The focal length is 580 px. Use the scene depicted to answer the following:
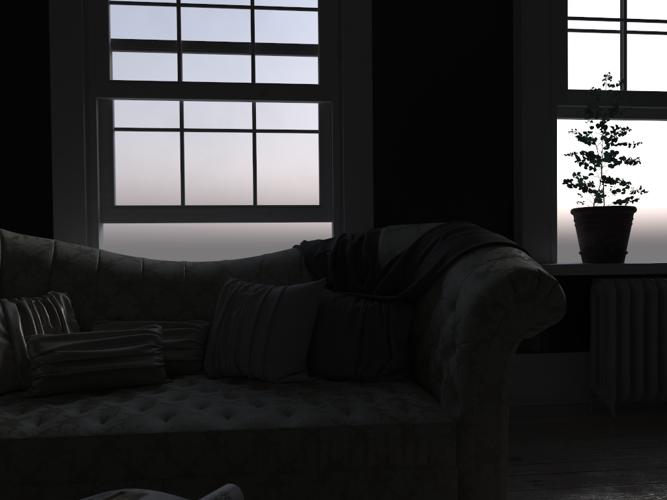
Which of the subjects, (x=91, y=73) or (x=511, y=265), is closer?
(x=511, y=265)

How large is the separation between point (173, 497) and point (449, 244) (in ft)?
6.05

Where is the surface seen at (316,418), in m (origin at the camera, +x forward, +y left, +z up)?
(1.97, 0.06, -0.54)

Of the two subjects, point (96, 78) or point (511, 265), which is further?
point (96, 78)

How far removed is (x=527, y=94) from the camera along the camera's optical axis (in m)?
3.55

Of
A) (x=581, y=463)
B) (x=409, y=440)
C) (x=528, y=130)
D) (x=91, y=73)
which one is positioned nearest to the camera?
(x=409, y=440)

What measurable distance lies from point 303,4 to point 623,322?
2676mm

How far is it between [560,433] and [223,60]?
112 inches

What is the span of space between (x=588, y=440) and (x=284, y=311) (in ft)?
5.85

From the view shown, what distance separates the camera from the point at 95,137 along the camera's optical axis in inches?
131

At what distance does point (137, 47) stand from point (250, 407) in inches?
92.3

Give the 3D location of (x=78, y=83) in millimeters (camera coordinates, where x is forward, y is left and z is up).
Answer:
(3274, 1445, 1013)

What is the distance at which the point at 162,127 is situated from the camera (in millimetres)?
3433

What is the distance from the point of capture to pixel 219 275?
290cm

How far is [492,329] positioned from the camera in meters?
1.96

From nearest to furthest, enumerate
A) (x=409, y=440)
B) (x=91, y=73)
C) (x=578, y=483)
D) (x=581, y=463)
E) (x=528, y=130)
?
(x=409, y=440)
(x=578, y=483)
(x=581, y=463)
(x=91, y=73)
(x=528, y=130)

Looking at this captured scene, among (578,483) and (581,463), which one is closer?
(578,483)

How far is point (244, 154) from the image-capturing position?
3.49 meters

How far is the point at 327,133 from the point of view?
11.5ft

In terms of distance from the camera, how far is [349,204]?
136 inches

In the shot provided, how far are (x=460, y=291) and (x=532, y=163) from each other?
176 cm

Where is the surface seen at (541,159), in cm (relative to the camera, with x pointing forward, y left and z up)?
(357, -129, 63)

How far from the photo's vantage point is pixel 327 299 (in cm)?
263
